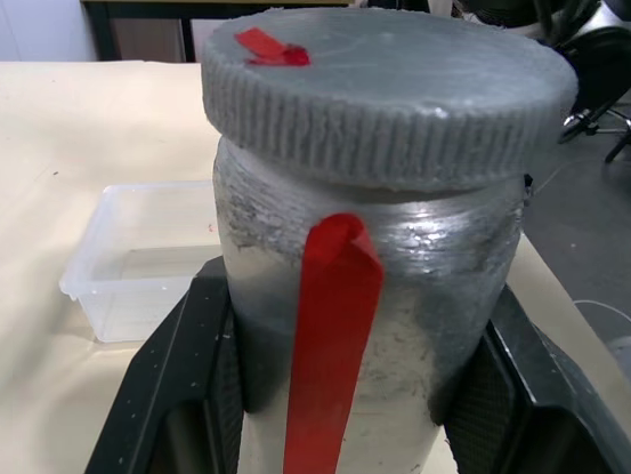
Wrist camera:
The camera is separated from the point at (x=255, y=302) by 64 mm.
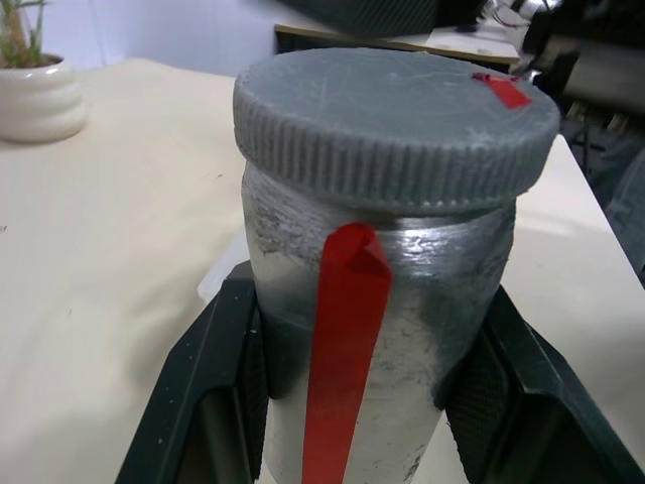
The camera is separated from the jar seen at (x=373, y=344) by 59 mm.
